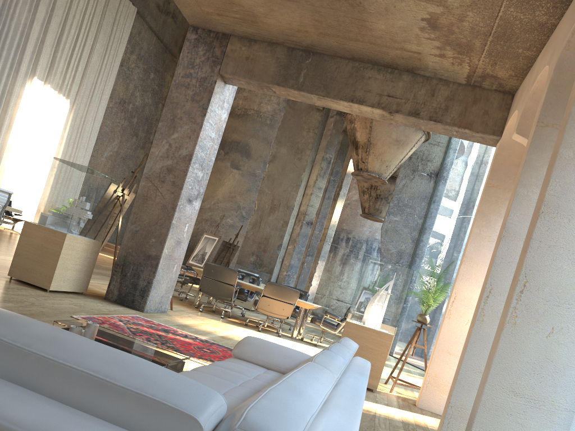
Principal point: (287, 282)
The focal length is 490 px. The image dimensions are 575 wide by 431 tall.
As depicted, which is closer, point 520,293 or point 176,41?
point 520,293

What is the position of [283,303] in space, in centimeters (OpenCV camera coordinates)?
(-7, 37, 844)

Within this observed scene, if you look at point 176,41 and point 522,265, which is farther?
point 176,41

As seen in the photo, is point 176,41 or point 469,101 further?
point 176,41

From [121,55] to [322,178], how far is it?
1016 centimetres

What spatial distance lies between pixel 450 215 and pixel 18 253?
42585 mm

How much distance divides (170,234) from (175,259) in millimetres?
488

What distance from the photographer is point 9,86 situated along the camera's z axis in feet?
44.7

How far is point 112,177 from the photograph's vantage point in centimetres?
1950

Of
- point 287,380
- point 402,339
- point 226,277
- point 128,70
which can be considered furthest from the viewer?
point 402,339

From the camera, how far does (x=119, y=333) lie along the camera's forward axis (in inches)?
139

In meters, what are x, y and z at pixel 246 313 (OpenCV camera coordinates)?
(-0.92, 0.71, 11.04)

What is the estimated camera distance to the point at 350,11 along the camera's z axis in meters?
5.16

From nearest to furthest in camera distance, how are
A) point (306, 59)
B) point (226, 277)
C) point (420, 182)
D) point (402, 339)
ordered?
point (306, 59) → point (226, 277) → point (420, 182) → point (402, 339)

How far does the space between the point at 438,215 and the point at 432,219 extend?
71.2 feet

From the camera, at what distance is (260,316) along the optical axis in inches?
451

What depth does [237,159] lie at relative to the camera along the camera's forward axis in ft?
67.4

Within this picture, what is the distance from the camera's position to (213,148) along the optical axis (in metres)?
7.04

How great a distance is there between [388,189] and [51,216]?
17416 millimetres

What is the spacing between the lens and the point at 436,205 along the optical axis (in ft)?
79.9

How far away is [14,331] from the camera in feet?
3.10

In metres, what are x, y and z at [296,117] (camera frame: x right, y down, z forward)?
(0.24, -4.50, 13.49)

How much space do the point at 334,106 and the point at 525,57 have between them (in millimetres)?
2285
